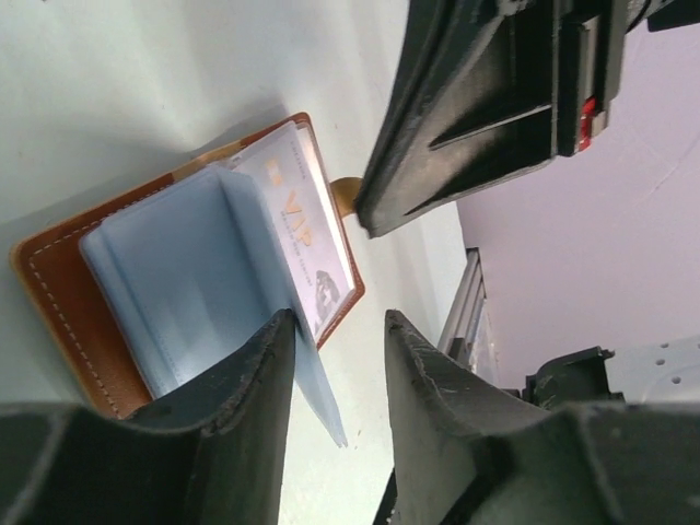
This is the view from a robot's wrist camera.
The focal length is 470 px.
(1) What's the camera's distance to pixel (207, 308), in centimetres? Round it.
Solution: about 15 centimetres
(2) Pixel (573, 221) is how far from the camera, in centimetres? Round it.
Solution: about 63 centimetres
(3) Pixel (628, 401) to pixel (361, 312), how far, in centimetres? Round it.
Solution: about 21 centimetres
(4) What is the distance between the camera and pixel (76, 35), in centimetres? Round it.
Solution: about 13 centimetres
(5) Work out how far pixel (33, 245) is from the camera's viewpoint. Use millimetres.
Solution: about 110 millimetres
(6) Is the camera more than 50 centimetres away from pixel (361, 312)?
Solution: no
